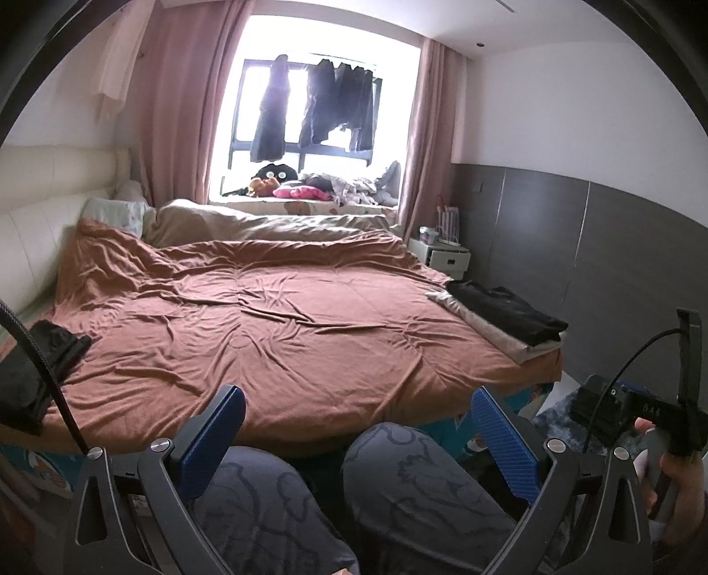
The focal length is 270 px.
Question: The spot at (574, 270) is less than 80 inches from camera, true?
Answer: Yes.

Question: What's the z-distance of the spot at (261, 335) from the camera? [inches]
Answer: About 24.3 inches.

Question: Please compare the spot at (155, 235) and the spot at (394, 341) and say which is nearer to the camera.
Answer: The spot at (394, 341).

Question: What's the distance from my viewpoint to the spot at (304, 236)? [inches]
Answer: About 53.9 inches.

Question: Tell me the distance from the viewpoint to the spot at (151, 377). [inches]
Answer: About 16.3 inches.

